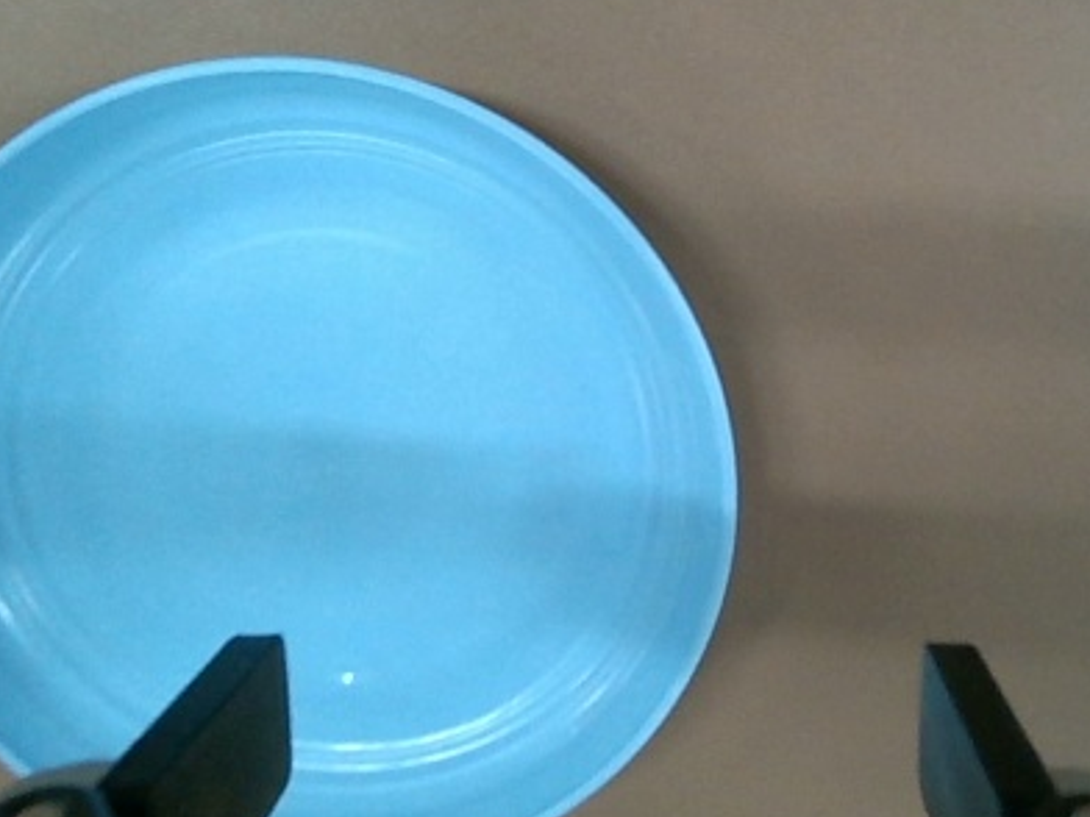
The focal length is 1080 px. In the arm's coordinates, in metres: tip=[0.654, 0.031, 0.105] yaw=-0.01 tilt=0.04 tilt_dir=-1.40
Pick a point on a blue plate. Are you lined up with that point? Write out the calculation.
Blue plate: at (296, 454)
Where the gripper would land: (633, 464)
Error right in the picture ≈ -0.082 m
Error up in the picture ≈ 0.002 m
Picture right, in the arm's axes = (cos(yaw), sin(yaw)) = (cos(-0.01), sin(-0.01)) = (1.000, -0.010)
Picture up, in the arm's axes = (-sin(yaw), cos(yaw)) = (0.010, 1.000)
Move = error right × picture right + error up × picture up = -0.082 × (1.000, -0.010) + 0.002 × (0.010, 1.000) = (-0.082, 0.003) m
Goal = tip + move = (0.654, 0.031) + (-0.082, 0.003) = (0.572, 0.034) m
Length of the move = √((-0.082)² + 0.003²) = 0.082 m
Lined up (within 0.02 m)? 0.082 ≥ 0.02, so no
